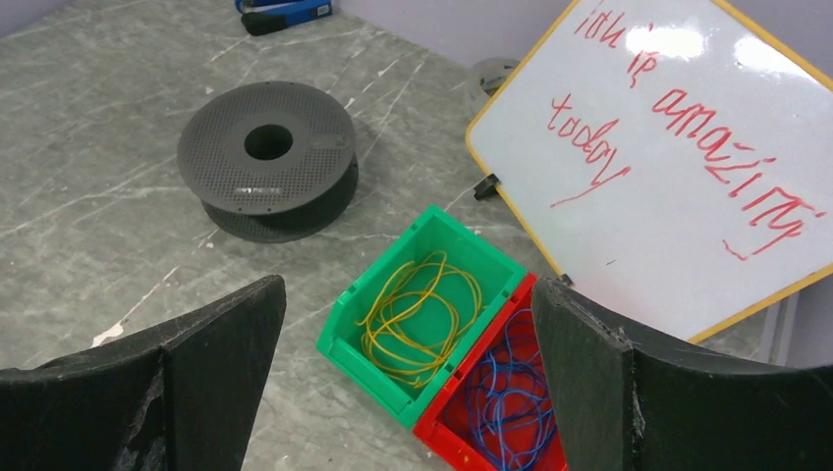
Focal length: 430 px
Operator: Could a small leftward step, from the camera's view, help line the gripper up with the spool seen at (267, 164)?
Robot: yes
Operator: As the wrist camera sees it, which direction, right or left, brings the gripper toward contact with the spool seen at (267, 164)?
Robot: left
